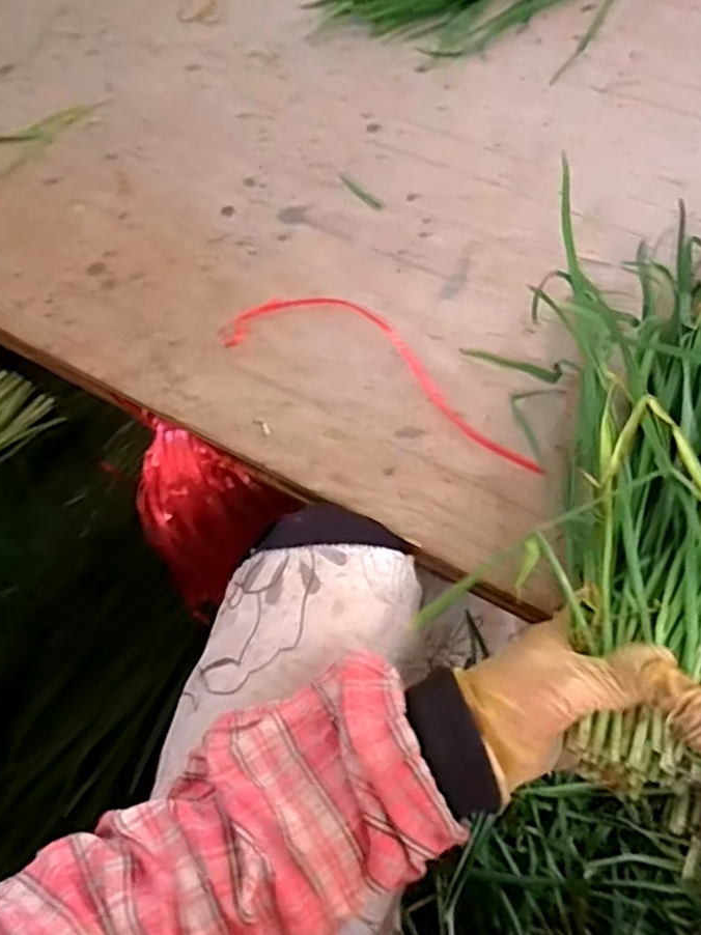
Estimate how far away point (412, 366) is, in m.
0.516
